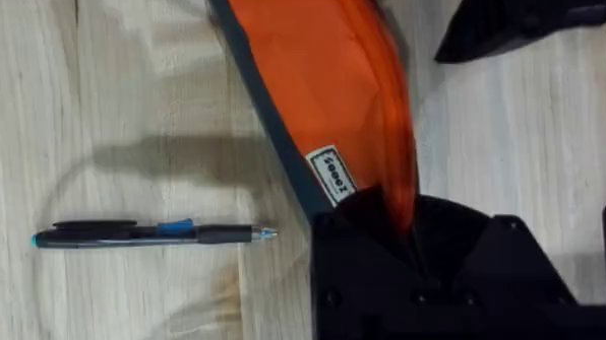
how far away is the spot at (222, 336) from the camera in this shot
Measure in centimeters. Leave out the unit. 24.3
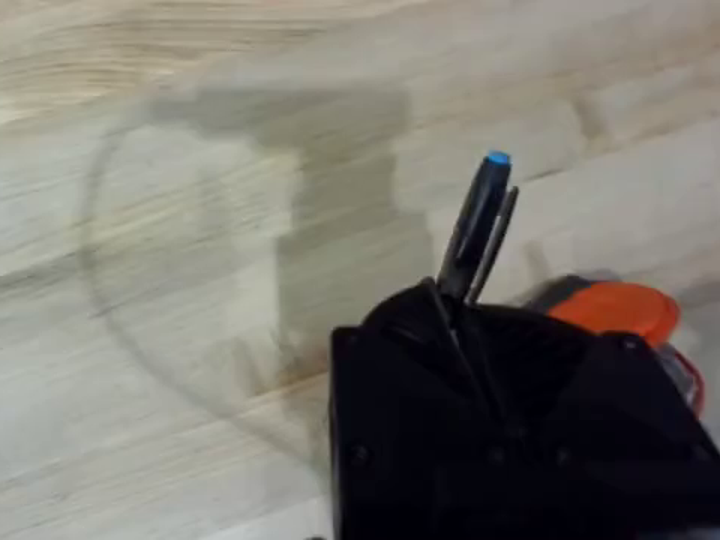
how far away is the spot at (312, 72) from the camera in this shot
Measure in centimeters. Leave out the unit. 36.9
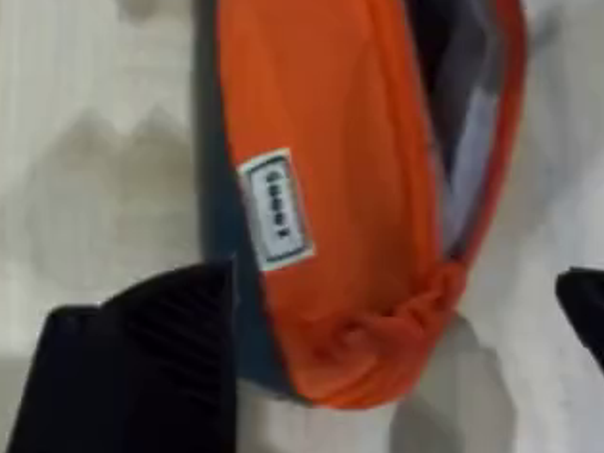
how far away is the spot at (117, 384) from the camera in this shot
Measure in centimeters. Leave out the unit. 13.7
